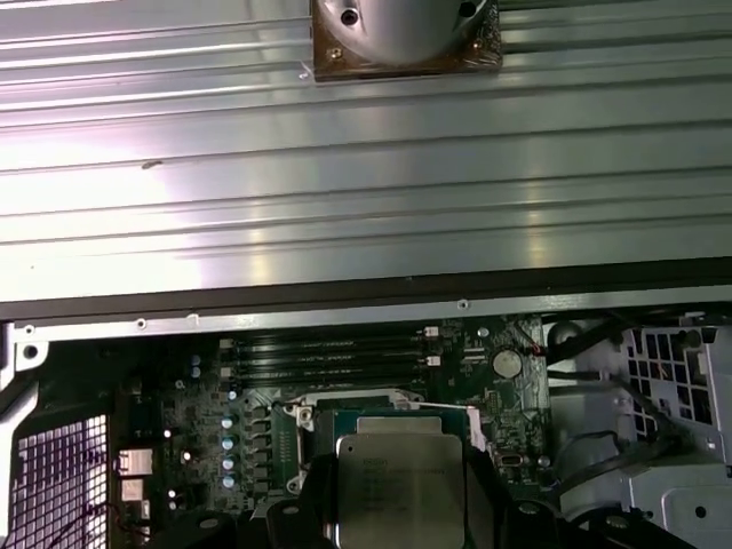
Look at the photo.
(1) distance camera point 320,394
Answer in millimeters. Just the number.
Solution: 332
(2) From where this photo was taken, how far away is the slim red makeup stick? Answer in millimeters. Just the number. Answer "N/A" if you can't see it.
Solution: N/A
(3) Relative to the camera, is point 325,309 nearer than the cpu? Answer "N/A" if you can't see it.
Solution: No
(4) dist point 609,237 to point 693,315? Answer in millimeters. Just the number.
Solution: 106
